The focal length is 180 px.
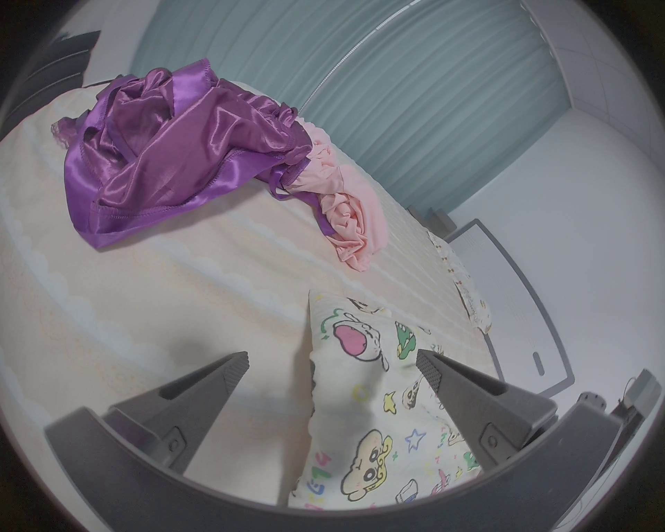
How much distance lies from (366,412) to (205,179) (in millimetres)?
217

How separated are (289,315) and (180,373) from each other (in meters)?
0.095

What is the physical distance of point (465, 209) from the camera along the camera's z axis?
1507 mm

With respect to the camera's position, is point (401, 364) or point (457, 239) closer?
point (401, 364)

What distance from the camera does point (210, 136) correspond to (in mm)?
113

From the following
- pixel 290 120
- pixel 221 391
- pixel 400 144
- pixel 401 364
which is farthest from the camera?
pixel 400 144

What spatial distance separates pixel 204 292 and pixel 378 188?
42.81 inches

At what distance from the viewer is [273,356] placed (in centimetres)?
12.2

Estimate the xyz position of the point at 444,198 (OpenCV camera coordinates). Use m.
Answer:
(1.140, -0.681, 1.563)

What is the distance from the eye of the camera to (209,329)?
10.1cm

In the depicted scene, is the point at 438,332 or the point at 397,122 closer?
the point at 438,332

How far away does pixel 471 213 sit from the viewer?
4.717 feet

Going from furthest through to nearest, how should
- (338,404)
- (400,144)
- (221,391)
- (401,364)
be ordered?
(400,144), (401,364), (338,404), (221,391)

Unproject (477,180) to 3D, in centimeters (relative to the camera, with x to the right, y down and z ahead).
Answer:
(146.2, -85.7, 137.0)

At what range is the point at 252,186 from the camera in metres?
0.221

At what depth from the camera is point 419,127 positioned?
1.076m

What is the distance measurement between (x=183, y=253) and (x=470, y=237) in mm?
1850

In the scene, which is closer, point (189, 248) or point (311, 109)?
point (189, 248)

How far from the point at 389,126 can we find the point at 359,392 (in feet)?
5.091

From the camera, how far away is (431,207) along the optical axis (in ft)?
5.396

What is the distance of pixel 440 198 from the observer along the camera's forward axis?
156.0 centimetres

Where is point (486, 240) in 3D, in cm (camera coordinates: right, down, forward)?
(132.5, -22.1, 122.3)

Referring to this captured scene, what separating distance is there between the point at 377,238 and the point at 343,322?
209mm
